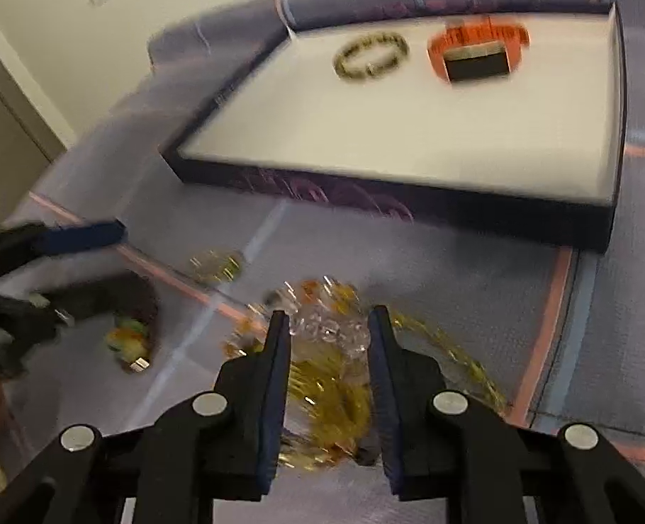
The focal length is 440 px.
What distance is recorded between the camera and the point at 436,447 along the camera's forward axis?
0.07 m

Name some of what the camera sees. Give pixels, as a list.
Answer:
- yellow necklace (324, 391)

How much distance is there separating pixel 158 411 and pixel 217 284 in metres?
0.08

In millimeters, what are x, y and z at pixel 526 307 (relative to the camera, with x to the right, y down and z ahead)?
(83, 20, 164)

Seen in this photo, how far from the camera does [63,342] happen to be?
0.27 metres

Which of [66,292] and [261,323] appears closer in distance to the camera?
[66,292]

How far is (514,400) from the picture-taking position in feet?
0.48

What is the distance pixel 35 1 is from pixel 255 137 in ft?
3.07

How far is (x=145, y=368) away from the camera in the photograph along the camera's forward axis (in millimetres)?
229

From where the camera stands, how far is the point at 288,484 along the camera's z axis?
16.0cm

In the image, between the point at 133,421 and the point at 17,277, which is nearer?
the point at 133,421

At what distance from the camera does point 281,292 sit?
22.1 centimetres

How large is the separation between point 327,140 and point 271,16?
0.901 feet

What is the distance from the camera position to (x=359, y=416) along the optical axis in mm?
155

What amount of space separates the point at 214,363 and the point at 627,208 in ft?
0.70

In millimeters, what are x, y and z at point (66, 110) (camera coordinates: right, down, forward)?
(-861, -484, 1201)

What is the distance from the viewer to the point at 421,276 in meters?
0.20

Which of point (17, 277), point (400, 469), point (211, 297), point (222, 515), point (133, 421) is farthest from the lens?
point (17, 277)
